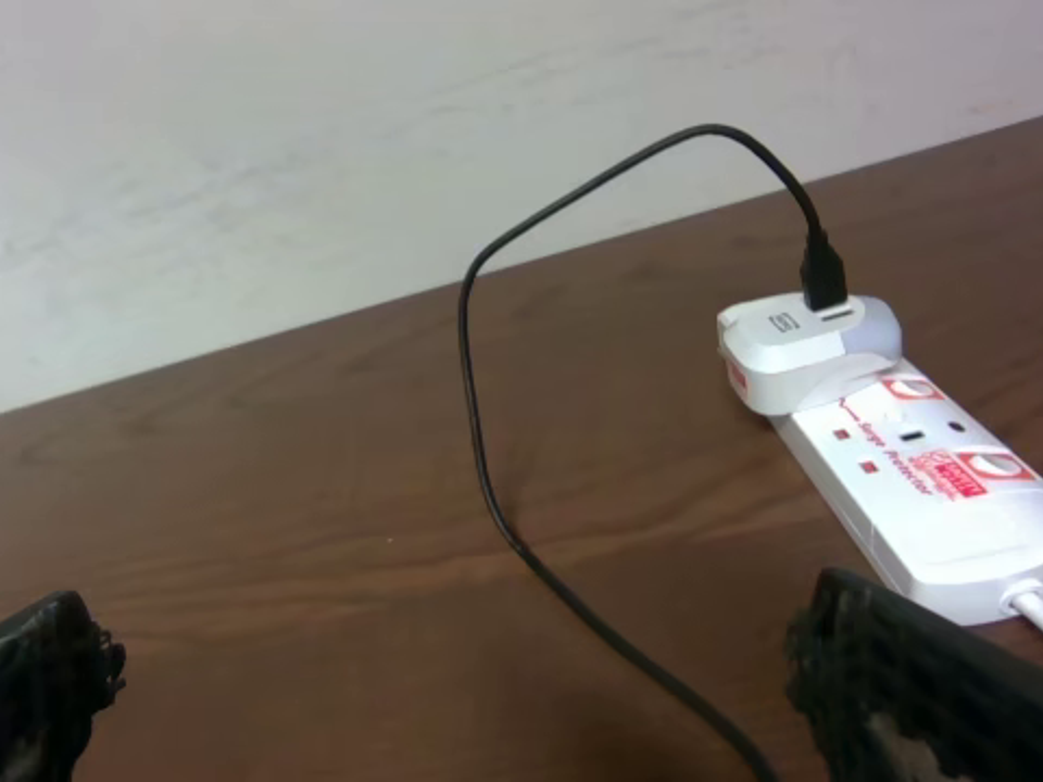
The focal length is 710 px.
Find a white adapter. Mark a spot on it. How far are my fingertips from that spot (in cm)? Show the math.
Where the fingertips would meet: at (431, 645), depth: about 9.5 cm
White adapter: at (802, 355), depth: about 30.1 cm
Forward = object depth - fingertip depth = 30.1 - 9.5 = 20.6 cm
Right of the fingertips: about 15.9 cm
Down from the fingertips: about -4.8 cm
Straight-line distance = sqrt(forward^2 + right^2 + down^2) = sqrt(20.6^2 + 15.9^2 + (-4.8)^2) = 26.5 cm
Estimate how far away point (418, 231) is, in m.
0.580
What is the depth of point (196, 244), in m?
0.594
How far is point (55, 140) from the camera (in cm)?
55.3
